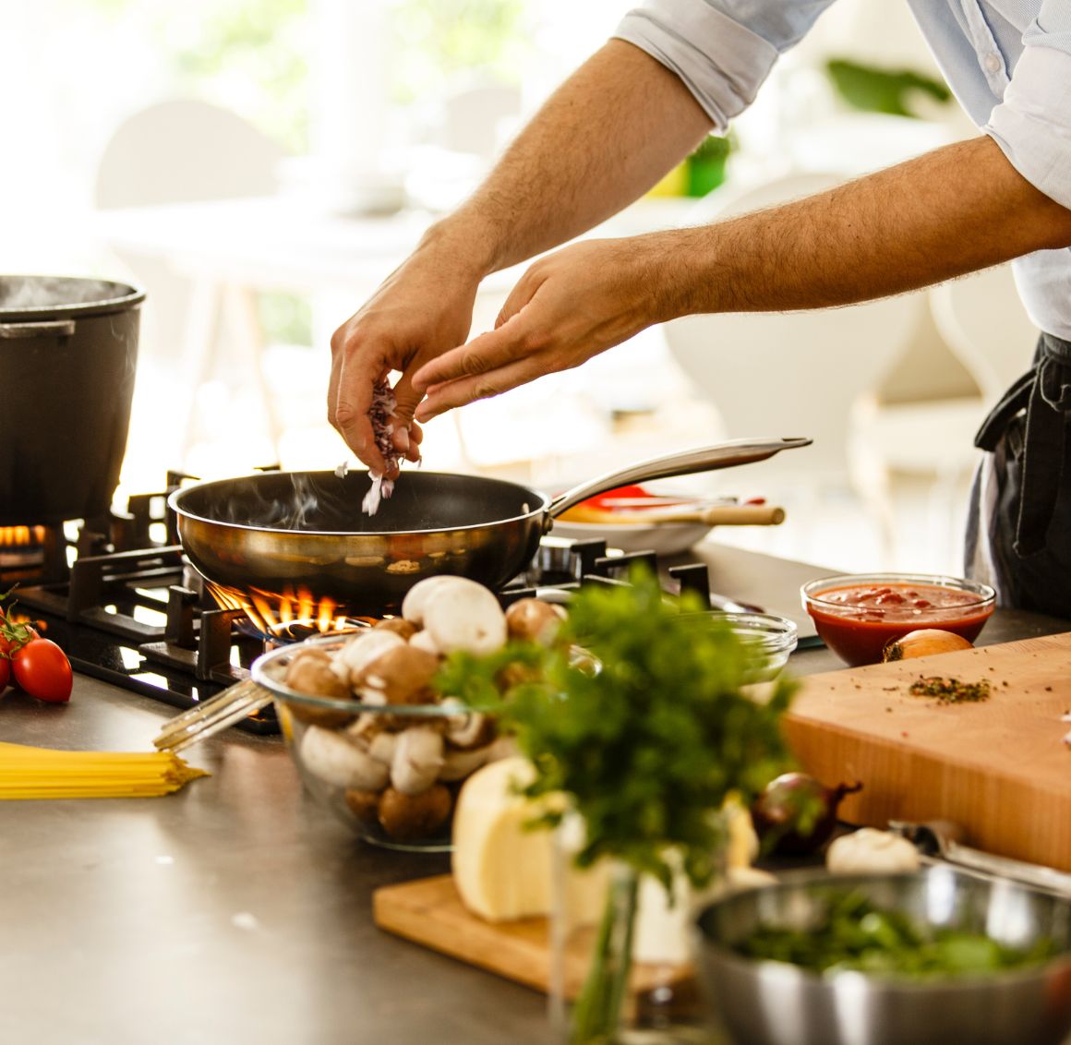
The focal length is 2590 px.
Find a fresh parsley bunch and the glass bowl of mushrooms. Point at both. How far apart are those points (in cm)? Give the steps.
Fresh parsley bunch: pixel (636, 723), depth ≈ 121.1 cm
Glass bowl of mushrooms: pixel (396, 709), depth ≈ 148.3 cm
Gap across the image ≈ 12.8 cm
Depth gap = 148.3 - 121.1 = 27.2 cm
Total distance = √(gap across the image² + depth gap²) = √(12.8² + 27.2²) = 30.1 cm
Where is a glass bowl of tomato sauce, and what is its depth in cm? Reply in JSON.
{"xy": [892, 609], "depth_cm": 195.9}
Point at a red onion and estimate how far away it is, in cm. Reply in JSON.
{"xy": [797, 814], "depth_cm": 151.3}
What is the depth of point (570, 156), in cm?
246.0
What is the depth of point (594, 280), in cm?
202.7
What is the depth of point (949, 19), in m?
2.27
